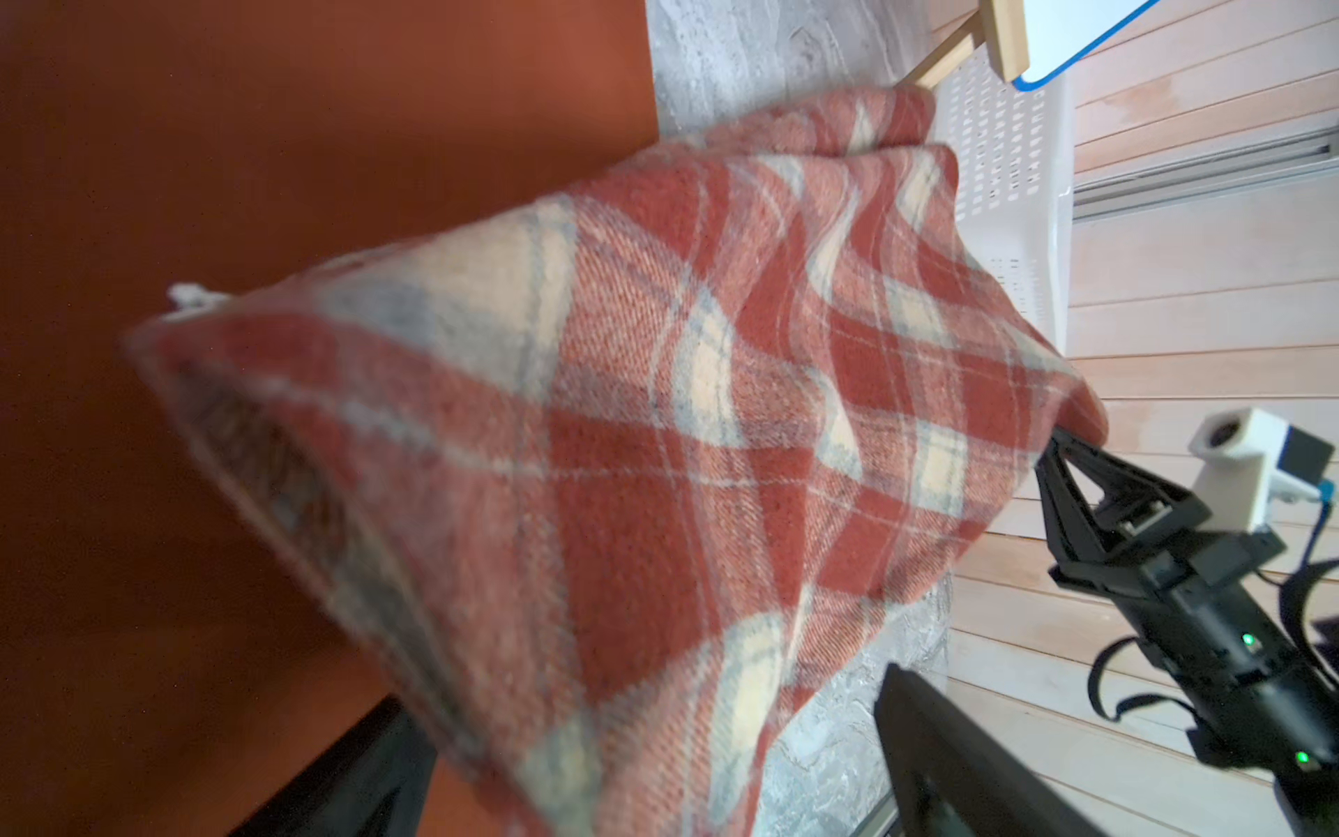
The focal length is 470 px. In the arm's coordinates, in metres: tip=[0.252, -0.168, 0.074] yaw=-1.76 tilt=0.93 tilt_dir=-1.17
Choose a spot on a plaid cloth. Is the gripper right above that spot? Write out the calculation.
Plaid cloth: at (611, 437)
Spot straight below the gripper: (658, 691)
Error right in the picture ~ 0.001 m
Error up in the picture ~ 0.048 m
Picture right, in the arm's axes = (cos(yaw), sin(yaw)) = (cos(-1.76), sin(-1.76)) = (-0.188, -0.982)
Picture up, in the arm's axes = (-sin(yaw), cos(yaw)) = (0.982, -0.188)
Move = error right * picture right + error up * picture up = 0.001 * (-0.188, -0.982) + 0.048 * (0.982, -0.188) = (0.047, -0.010) m
Target = tip + move = (0.252, -0.168) + (0.047, -0.010) = (0.299, -0.178) m
Distance to move = sqrt(0.047**2 + (-0.010)**2) = 0.048 m
Lined up (within 0.02 m)? 0.048 >= 0.02, so no
